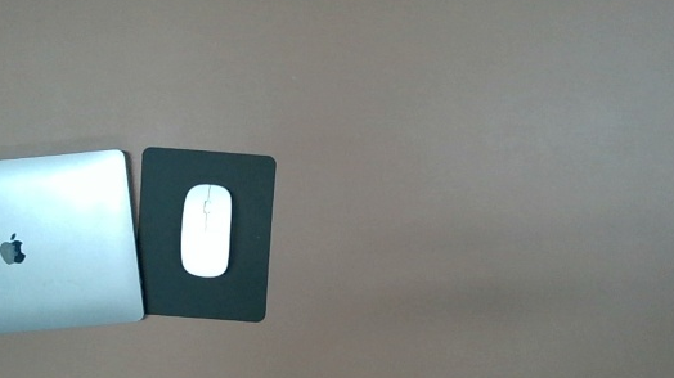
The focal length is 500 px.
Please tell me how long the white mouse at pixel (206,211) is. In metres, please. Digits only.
0.113
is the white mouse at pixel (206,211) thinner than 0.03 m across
no
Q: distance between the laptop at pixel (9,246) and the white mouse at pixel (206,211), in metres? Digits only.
0.244
